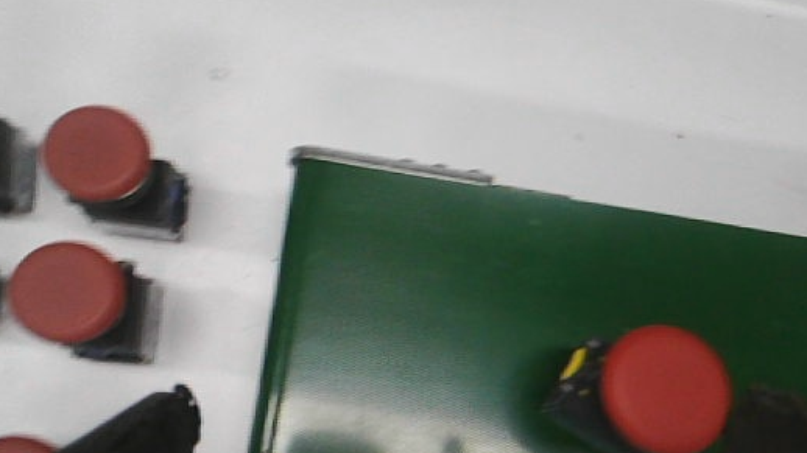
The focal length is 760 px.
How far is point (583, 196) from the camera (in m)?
0.38
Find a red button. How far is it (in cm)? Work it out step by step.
Location: (666, 383)
Edges: (602, 391), (731, 391)
Span in pixels = 731 - 602 = 129 px
Physical span ≈ 3.8 cm
Depth = focal length * physical span / span in pixels = 760 * 3.8 / 129 = 22.4 cm
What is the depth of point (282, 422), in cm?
27.3
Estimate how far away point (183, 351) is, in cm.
34.0
